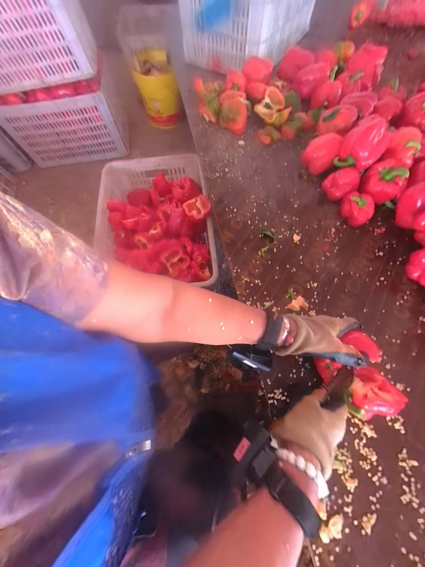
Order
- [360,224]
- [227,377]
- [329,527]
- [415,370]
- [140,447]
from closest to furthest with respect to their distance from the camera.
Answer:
1. [140,447]
2. [329,527]
3. [415,370]
4. [360,224]
5. [227,377]

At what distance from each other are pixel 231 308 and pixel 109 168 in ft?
2.401

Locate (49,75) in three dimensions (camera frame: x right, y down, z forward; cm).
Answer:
(-62.4, -79.6, 74.2)

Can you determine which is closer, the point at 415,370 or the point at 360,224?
the point at 415,370

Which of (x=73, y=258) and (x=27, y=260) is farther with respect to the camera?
(x=73, y=258)

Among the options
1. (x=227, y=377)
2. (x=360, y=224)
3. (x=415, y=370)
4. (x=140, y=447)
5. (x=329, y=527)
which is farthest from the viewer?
(x=227, y=377)

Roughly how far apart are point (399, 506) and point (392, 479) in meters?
0.031

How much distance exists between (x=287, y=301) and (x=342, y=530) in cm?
34.6

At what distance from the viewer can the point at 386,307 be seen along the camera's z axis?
406 mm

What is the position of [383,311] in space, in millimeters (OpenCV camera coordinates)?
(358, 58, 404)

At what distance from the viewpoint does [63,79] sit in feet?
2.448

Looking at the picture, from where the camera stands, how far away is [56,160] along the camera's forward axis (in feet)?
3.175

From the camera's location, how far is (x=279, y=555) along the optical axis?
175 millimetres

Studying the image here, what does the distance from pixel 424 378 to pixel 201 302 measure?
1.433 ft

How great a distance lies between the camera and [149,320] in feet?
0.779

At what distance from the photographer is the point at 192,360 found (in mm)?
714

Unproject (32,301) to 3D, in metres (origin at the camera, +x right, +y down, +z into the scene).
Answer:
(-0.124, 0.013, 0.133)

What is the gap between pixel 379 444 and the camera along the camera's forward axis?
1.039 feet

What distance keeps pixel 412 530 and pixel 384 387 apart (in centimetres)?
18.5

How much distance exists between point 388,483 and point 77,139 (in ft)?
4.756

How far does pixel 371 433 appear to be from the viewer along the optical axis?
322mm

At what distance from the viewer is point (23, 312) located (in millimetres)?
127

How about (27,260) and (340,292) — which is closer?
(27,260)
